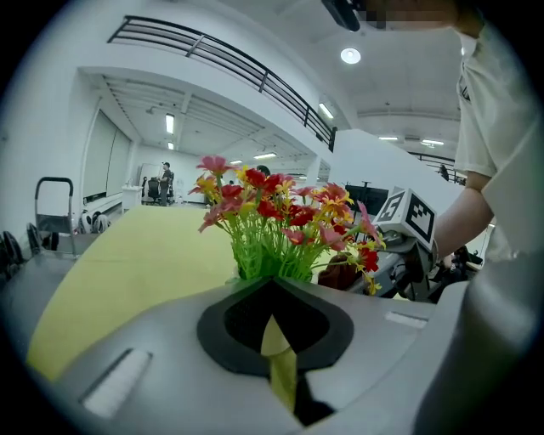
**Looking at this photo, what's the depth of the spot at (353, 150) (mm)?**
3421 millimetres.

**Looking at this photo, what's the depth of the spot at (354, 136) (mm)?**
3389 millimetres.

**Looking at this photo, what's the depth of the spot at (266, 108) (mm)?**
2007 millimetres.

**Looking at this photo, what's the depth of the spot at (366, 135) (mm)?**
3096 millimetres.

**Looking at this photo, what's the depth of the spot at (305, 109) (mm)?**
2881 millimetres.

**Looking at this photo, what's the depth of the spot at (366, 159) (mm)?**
3119 millimetres.

